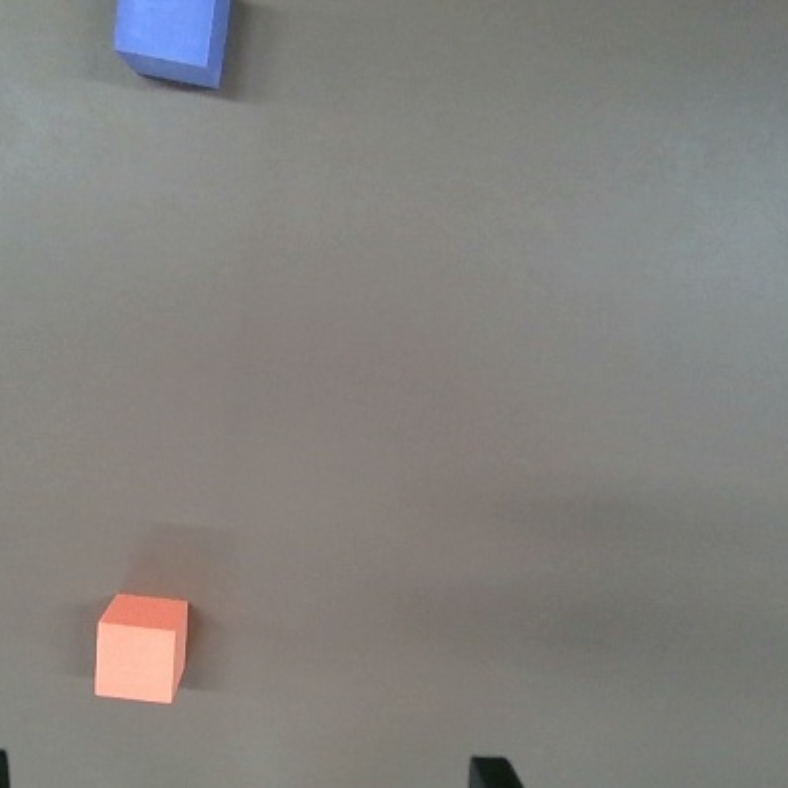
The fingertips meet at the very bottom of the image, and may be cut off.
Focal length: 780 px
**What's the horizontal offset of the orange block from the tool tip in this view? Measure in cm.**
left 10.3

